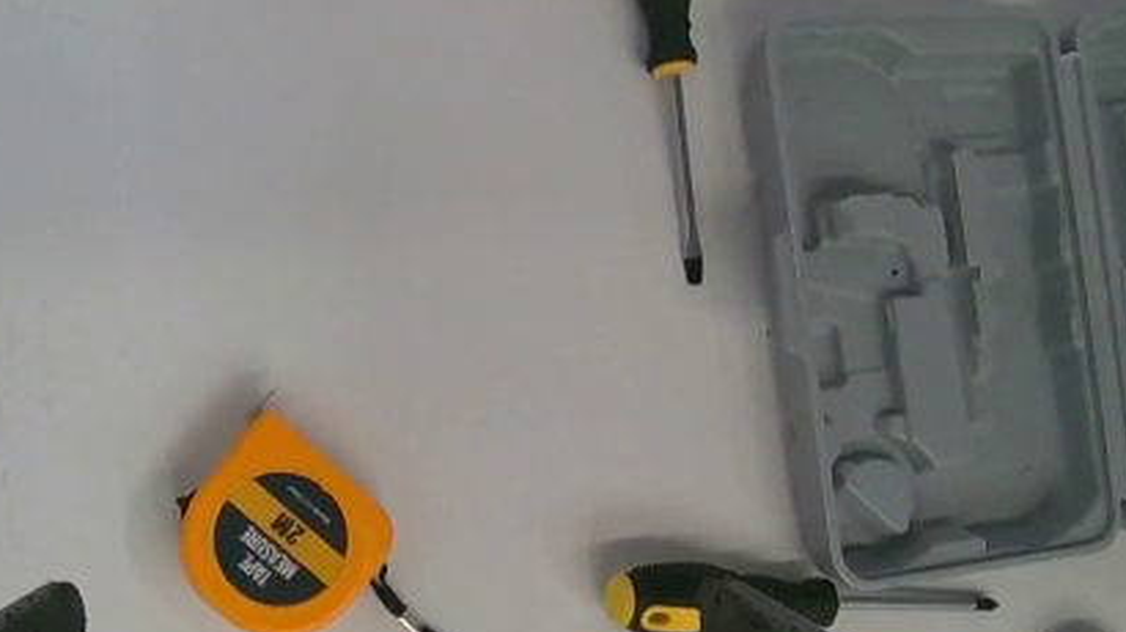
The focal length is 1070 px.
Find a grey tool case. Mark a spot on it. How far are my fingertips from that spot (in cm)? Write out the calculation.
Where the fingertips would meet: at (390, 610), depth ≈ 14.9 cm
Grey tool case: at (1023, 226), depth ≈ 39.9 cm
Ahead = object depth − fingertip depth = 39.9 − 14.9 = 25.0 cm
Right of the fingertips ≈ 23.4 cm
Down from the fingertips ≈ -11.3 cm
Straight-line distance = √(ahead² + right² + down²) = √(25.0² + 23.4² + (-11.3)²) = 36.1 cm
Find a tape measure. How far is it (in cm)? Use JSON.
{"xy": [284, 537], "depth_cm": 32.5}
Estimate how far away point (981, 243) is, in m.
0.392
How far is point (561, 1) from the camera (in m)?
0.374
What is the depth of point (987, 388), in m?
0.393
